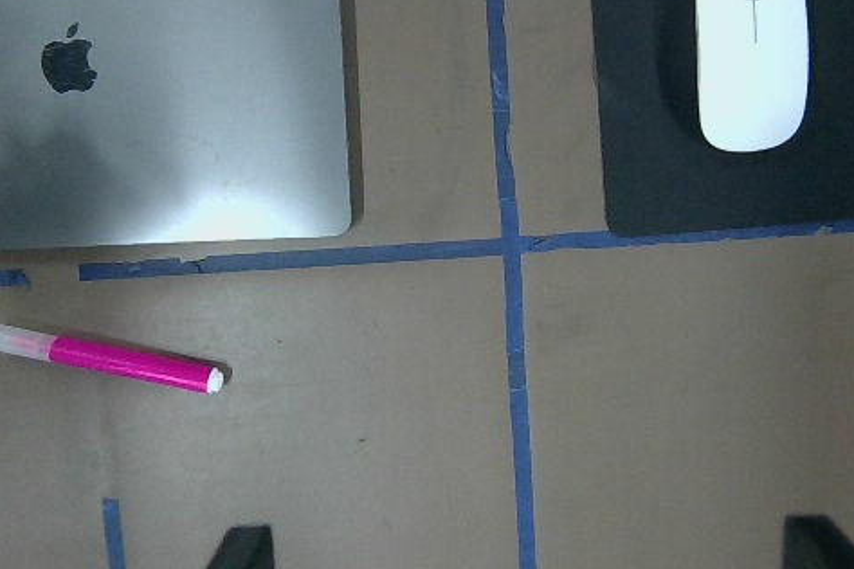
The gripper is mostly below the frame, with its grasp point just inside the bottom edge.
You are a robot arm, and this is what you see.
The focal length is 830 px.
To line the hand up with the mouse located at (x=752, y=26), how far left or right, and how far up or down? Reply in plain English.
0.141 m right and 0.144 m up in the gripper's own frame.

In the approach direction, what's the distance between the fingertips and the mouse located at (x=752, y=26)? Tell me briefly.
Looks like 0.295 m.

